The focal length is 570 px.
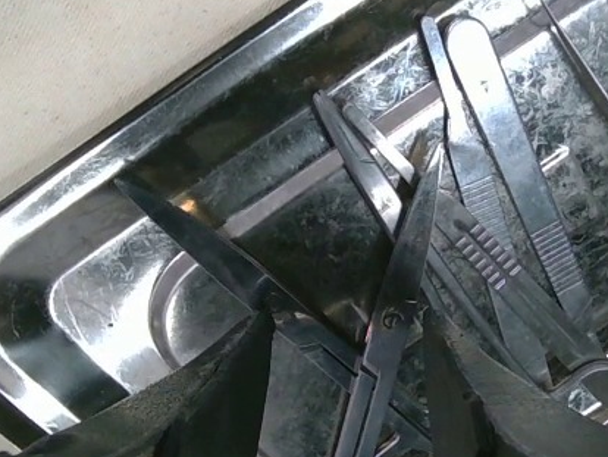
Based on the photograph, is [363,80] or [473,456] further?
[363,80]

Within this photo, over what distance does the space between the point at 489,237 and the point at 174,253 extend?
82 mm

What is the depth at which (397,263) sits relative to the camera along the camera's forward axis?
0.494 ft

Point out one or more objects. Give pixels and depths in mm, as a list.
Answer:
- scissors [392, 307]: 154 mm
- steel tray [268, 28]: 130 mm

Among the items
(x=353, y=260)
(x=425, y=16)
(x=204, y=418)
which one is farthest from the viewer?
(x=353, y=260)

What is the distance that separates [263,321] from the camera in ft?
0.450

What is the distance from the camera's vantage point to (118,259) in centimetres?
14.8

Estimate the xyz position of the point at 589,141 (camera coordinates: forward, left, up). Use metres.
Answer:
(0.144, -0.076, 0.023)

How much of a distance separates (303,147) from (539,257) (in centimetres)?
7.3

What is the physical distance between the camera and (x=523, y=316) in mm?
159

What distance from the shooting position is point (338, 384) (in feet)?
0.534

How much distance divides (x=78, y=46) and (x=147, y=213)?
40 mm

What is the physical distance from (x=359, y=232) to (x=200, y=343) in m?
0.052

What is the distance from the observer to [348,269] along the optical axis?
15.1 centimetres

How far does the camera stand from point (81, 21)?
13.0 cm

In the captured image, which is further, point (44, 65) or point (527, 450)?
point (44, 65)

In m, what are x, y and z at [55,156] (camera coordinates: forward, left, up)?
(0.139, 0.057, 0.017)

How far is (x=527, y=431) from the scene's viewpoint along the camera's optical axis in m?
0.071
